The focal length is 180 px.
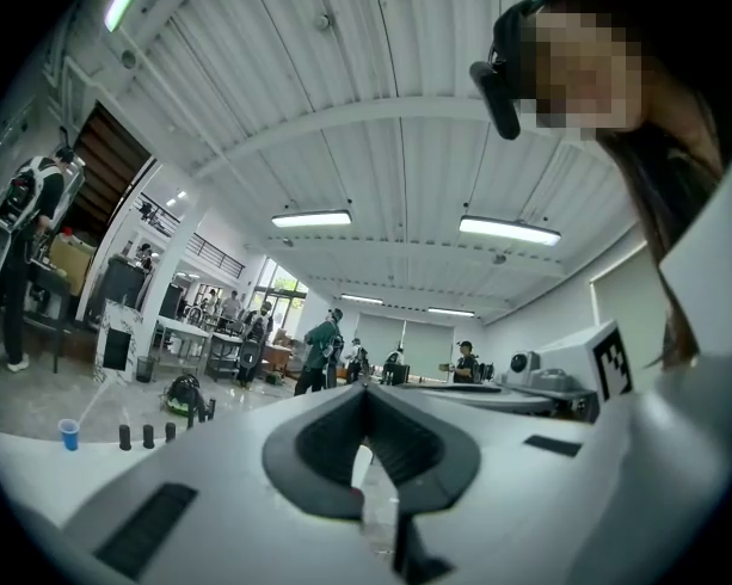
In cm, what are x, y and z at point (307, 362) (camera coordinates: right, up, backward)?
(-77.0, -92.2, -221.1)

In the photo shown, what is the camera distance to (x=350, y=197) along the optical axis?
6.779 feet

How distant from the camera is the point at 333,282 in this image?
4431 millimetres

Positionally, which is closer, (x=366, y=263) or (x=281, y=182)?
(x=281, y=182)

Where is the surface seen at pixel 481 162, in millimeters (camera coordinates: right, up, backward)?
(1048, 1178, -1263)

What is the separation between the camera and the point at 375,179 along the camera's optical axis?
1.750 metres

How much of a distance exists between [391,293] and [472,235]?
8.098 ft

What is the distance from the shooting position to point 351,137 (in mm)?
1338

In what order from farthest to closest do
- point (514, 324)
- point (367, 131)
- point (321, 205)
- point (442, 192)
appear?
point (514, 324) > point (321, 205) > point (442, 192) > point (367, 131)

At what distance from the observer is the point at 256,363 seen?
2619 mm

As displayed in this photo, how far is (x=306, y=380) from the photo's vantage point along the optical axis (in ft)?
6.888

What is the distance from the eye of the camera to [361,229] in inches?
103.47

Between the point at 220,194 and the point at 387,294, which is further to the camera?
the point at 387,294

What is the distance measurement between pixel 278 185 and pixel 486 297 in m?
4.628

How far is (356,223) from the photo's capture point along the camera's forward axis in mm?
2516

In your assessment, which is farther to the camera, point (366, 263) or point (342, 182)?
point (366, 263)

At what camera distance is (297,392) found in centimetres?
201.2

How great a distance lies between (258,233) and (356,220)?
2061 mm

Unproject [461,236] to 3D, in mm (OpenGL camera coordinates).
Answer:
(1321, 773, -2271)

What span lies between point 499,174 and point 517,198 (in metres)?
0.385

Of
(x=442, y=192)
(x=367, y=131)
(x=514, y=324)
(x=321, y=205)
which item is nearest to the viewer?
(x=367, y=131)

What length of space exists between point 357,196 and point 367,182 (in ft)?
0.861

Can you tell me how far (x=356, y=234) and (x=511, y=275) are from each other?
2.826m
